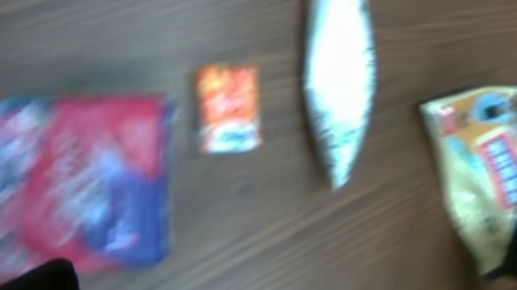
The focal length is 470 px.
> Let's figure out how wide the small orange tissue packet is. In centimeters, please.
5.1
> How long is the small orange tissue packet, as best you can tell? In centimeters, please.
7.7
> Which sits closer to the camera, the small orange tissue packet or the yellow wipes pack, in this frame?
small orange tissue packet
